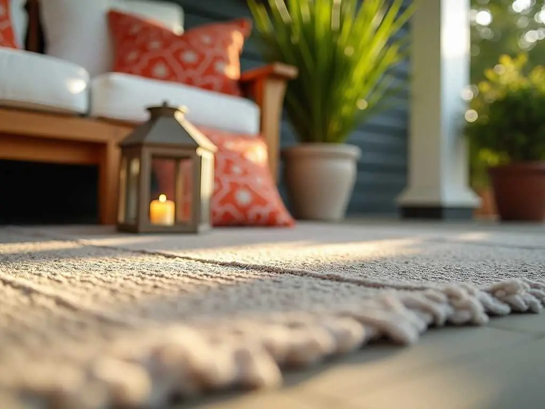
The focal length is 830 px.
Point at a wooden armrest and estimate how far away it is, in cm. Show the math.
Position in the image: (270, 103)
Opposite edges: (267, 65), (274, 179)
Size in the image = √((274 - 267)² + (179 - 65)²) = 114 px
True size ≈ 41.4 cm
Distance from the camera = focal length · true size / size in the image = 830 · 41.4 / 114 = 301.4 cm
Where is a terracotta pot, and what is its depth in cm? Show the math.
Position in the image: (320, 179)
Opposite edges: (310, 219), (329, 143)
Size in the image = √((329 - 310)² + (219 - 143)²) = 78 px
True size ≈ 32.5 cm
Distance from the camera = focal length · true size / size in the image = 830 · 32.5 / 78 = 345.8 cm
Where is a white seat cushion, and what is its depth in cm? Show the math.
Position in the image: (156, 92)
Opposite edges: (92, 90), (258, 115)
Size in the image = √((258 - 92)² + (115 - 90)²) = 168 px
True size ≈ 53.9 cm
Distance from the camera = focal length · true size / size in the image = 830 · 53.9 / 168 = 266.3 cm
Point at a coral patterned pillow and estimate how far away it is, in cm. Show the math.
Position in the image: (236, 183)
Opposite edges: (157, 160), (294, 221)
Size in the image = √((294 - 157)² + (221 - 160)²) = 150 px
True size ≈ 47.1 cm
Distance from the camera = focal length · true size / size in the image = 830 · 47.1 / 150 = 260.6 cm
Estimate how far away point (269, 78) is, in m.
2.968
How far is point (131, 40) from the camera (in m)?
2.945
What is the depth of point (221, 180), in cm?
259.3
